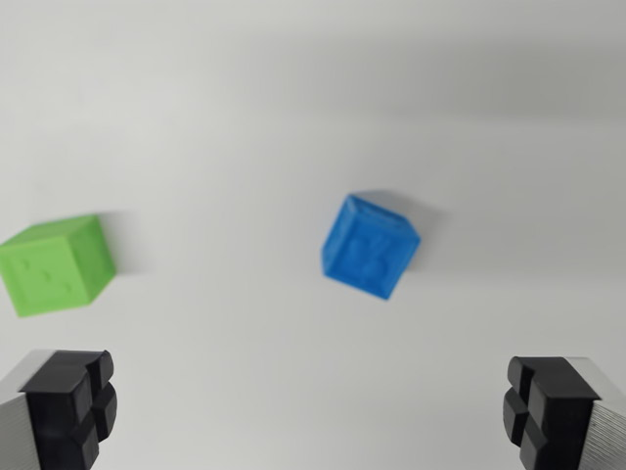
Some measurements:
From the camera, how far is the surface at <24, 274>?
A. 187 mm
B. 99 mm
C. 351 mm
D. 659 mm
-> C
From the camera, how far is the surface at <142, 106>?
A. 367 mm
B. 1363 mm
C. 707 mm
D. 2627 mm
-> A
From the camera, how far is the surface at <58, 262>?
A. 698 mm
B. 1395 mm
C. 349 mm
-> C
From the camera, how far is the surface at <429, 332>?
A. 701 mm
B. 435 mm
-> B
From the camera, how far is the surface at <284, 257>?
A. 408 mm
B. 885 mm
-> A
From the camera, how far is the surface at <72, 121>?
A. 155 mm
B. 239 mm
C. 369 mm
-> C
